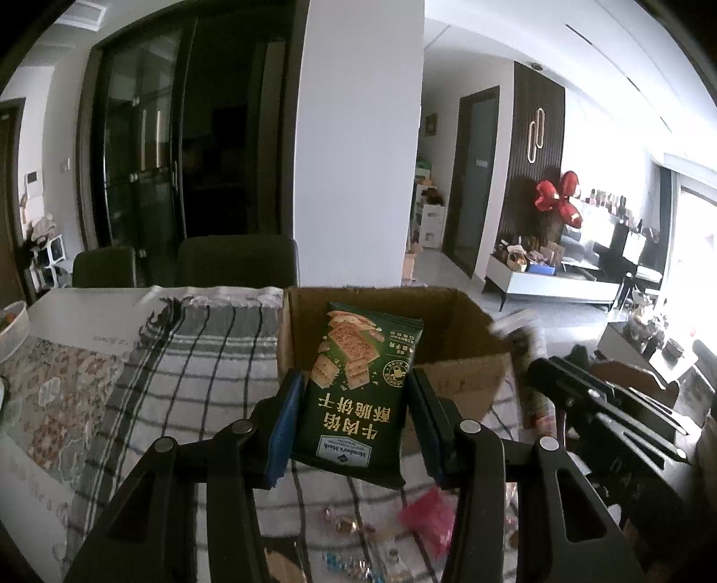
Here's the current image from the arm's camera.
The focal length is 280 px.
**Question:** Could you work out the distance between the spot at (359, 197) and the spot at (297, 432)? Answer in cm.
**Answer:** 132.4 centimeters

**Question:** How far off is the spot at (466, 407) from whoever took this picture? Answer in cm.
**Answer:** 26.5 centimeters

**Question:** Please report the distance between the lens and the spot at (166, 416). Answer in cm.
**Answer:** 29.7 centimeters

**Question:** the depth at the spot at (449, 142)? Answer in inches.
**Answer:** 118.2 inches

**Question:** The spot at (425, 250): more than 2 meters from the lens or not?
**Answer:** yes

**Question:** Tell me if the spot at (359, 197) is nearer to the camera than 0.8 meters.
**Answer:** no

